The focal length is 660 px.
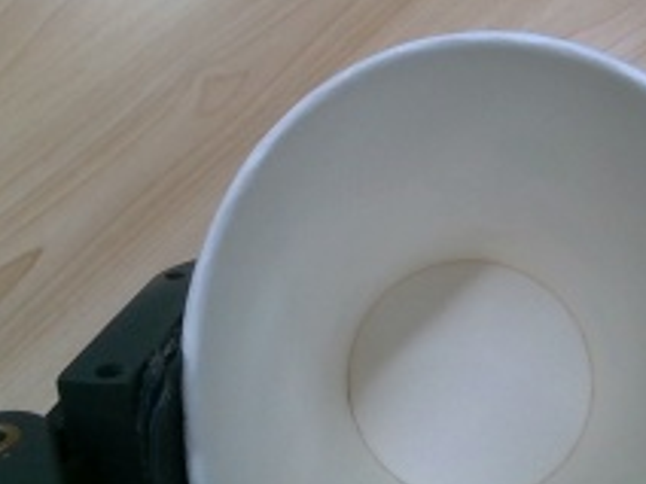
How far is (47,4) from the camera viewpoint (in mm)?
237

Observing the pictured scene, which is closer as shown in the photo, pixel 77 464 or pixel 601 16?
pixel 77 464

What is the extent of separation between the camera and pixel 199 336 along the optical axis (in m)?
0.078

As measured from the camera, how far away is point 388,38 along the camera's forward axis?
22.2 centimetres

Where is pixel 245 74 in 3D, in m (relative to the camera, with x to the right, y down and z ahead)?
(-0.024, -0.054, 0.222)

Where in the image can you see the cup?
(498,366)

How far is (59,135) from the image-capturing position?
0.219m

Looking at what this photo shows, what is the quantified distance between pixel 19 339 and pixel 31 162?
0.056 m

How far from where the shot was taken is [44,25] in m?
0.234

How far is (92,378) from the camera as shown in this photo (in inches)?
2.68

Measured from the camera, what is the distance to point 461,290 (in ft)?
0.459

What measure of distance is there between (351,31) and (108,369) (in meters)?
0.177

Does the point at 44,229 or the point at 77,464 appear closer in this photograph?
the point at 77,464

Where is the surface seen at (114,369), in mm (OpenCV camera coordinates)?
(-21, 13, 71)

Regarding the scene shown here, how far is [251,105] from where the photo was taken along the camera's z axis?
0.217 m

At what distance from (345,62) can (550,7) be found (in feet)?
0.235

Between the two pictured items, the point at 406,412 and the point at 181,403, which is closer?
the point at 181,403

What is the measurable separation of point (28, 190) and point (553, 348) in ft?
0.537
